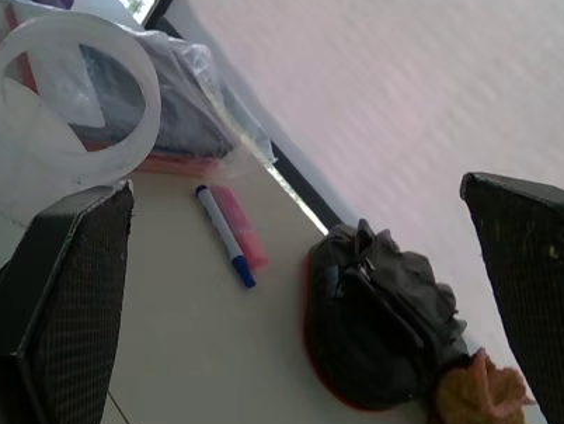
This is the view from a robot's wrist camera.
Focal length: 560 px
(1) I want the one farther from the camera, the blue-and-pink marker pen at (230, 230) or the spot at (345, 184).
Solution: the spot at (345, 184)
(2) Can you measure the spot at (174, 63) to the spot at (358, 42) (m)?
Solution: about 0.370 meters
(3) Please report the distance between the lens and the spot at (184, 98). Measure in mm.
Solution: about 579 millimeters
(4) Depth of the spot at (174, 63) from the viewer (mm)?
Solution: about 597 millimeters
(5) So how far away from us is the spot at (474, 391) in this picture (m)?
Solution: about 0.536 meters
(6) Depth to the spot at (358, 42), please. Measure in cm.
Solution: about 86.2 centimeters
